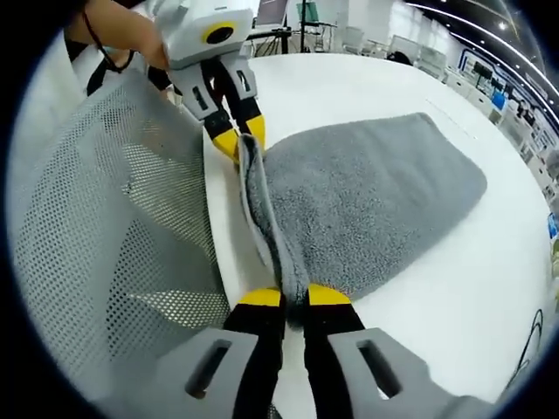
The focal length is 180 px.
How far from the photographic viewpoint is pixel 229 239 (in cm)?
15.8

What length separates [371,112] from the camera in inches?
10.95

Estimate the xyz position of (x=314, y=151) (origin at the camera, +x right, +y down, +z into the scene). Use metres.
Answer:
(0.028, -0.059, 0.198)

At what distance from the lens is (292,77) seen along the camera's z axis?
388mm

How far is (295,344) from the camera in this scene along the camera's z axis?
108mm

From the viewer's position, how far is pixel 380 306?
0.389 feet

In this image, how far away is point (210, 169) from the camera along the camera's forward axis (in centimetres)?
20.7

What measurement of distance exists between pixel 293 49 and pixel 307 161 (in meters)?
2.425

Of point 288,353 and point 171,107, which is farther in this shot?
point 171,107

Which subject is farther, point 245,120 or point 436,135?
point 436,135

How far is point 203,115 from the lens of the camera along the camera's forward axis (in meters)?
0.148

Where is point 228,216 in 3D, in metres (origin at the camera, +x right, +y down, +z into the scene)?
(-0.058, 0.012, 0.170)

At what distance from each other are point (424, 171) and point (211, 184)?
261 millimetres

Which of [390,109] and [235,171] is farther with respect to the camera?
[390,109]

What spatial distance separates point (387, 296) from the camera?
123 mm

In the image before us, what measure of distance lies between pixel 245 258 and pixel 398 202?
15.6 cm

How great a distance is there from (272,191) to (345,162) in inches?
3.42

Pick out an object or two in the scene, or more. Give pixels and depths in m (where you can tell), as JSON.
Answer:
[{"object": "towel", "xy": [368, 201], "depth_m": 0.165}, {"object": "desk", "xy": [471, 288]}]
